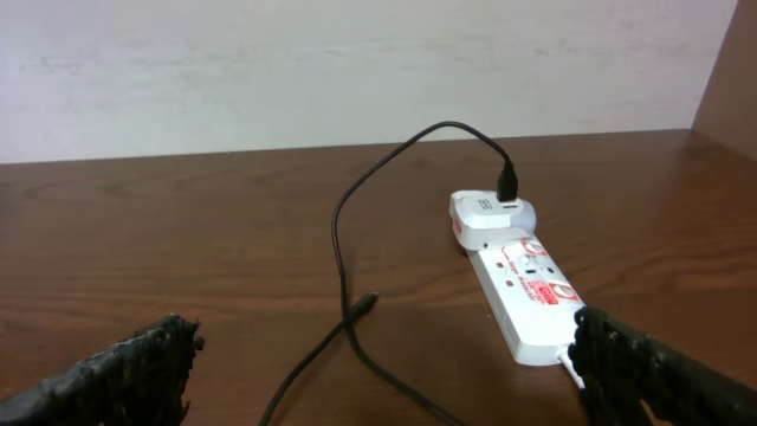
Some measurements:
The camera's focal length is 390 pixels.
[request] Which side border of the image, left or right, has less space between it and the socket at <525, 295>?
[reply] Right
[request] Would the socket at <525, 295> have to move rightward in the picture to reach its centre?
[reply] No
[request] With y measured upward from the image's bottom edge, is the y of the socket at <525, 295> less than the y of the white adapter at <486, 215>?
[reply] Yes
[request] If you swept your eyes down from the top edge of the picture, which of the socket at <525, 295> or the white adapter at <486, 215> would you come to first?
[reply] The white adapter
